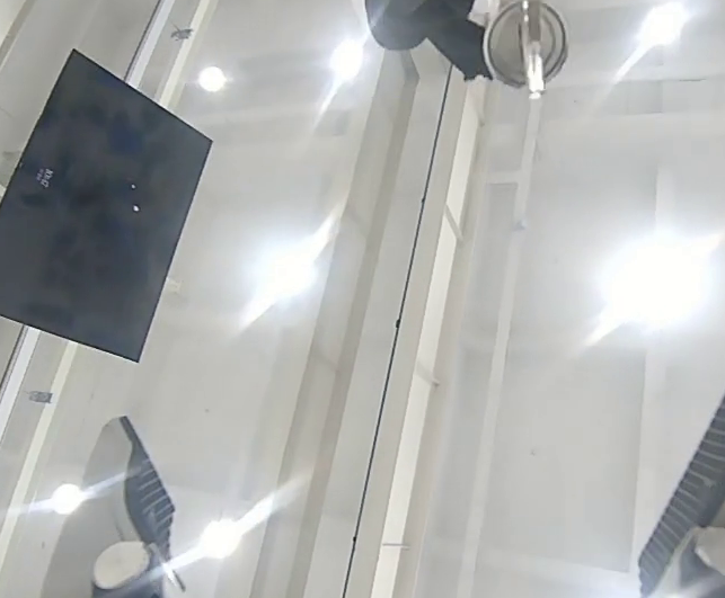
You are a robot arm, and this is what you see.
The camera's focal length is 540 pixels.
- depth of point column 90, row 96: 310 cm
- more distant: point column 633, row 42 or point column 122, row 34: point column 122, row 34
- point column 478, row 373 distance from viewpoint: 371 cm
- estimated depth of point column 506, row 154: 401 cm
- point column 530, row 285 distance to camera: 368 cm
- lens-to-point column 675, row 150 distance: 344 cm
